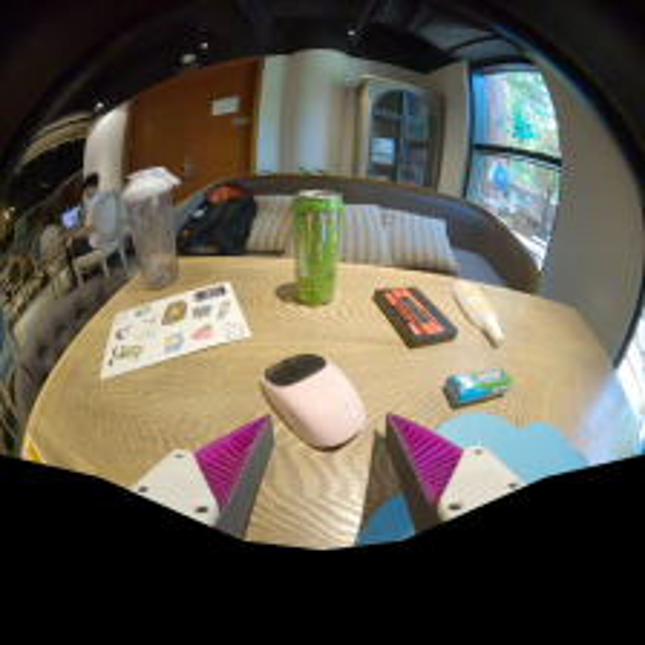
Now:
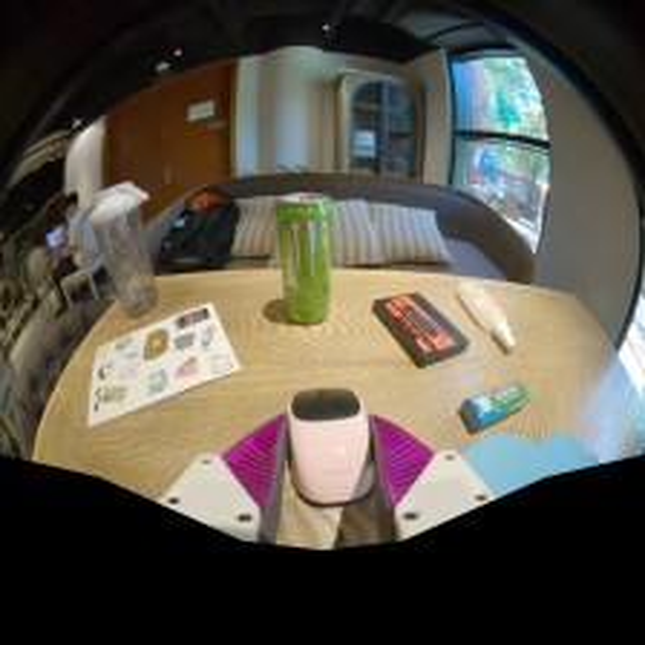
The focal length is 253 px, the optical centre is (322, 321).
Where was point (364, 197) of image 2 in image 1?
[378, 202]
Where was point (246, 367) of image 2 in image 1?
[256, 334]
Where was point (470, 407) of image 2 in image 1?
[453, 383]
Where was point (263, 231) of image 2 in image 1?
[278, 228]
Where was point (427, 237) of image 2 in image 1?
[436, 245]
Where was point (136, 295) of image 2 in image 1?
[159, 270]
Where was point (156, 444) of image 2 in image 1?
[166, 394]
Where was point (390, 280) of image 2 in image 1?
[392, 276]
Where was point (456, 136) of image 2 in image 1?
[473, 149]
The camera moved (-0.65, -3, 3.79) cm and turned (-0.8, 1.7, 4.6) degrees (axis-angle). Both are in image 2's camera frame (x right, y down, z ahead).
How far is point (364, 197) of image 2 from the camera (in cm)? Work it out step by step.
Match in image 1: (378, 202)
Lens distortion: too large to triangulate
Depth ≈ 118.2 cm
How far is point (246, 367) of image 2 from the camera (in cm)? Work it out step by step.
Match in image 1: (256, 334)
Lens distortion: small
Without the rotation = (256, 334) rotated by (0.8, -1.7, -4.6) degrees = (249, 336)
Disparity in y = 336 - 367 = -31 px
Pixels from centre = 336 - 321 = 15 px
Depth = (focal length · move down - pixels from centre · move ahead) / disparity = (253 · (-3) - 15 · 3.79) / (-31) = (-759 - 56.85) / (-31) = -815.85 / (-31) = 26.3 cm
